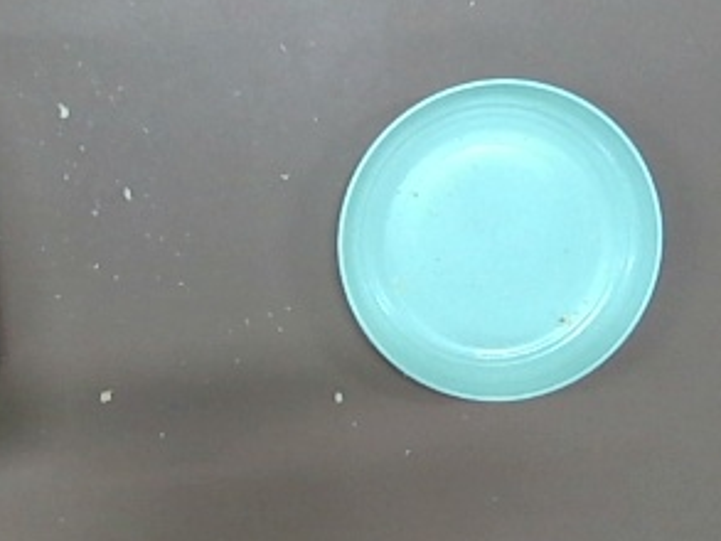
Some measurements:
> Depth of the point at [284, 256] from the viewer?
603 mm.
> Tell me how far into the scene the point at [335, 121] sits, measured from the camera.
593 mm.
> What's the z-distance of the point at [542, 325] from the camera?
609 mm.
